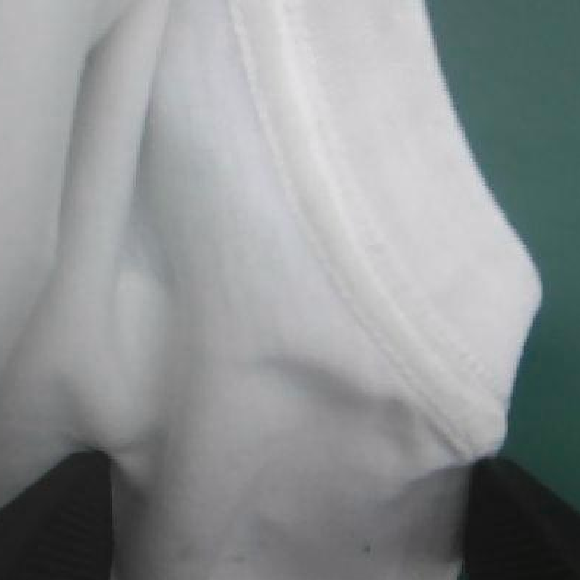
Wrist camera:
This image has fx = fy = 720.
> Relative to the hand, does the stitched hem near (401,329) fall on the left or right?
Right.
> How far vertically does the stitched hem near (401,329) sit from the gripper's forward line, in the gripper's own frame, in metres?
0.032 m up.
